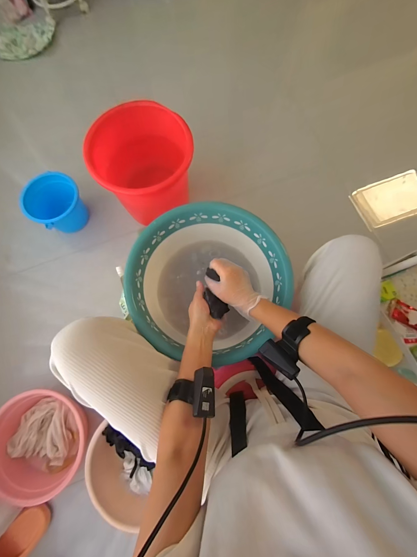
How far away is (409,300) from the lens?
620mm

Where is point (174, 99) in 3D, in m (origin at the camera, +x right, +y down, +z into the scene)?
(-0.256, -1.298, 1.751)

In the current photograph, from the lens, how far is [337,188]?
4.443 feet

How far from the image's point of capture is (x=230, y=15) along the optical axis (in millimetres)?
1591

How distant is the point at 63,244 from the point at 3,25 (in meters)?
1.34

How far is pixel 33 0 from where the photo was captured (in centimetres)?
132.3

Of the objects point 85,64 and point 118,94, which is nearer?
point 85,64

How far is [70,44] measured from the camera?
1.40 meters

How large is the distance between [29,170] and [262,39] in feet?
5.64

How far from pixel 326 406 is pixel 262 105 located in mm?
1844

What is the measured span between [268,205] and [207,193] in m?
0.49

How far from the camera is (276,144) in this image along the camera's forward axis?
160.8 cm

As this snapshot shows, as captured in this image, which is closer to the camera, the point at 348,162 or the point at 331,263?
the point at 331,263

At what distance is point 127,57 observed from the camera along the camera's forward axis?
1.59 metres

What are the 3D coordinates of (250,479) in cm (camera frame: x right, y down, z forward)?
(4.5, 22.0, 24.3)

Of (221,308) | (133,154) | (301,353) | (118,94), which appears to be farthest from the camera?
(118,94)

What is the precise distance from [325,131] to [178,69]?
1126 millimetres

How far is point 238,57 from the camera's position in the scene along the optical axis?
1.62 meters

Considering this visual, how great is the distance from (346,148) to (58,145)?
1797 millimetres

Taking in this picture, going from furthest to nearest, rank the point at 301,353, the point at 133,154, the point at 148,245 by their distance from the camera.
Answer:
the point at 133,154
the point at 148,245
the point at 301,353

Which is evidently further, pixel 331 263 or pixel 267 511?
pixel 331 263

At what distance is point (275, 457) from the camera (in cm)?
26.0

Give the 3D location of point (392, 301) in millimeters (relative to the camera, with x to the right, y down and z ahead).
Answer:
(481, 63, 613)
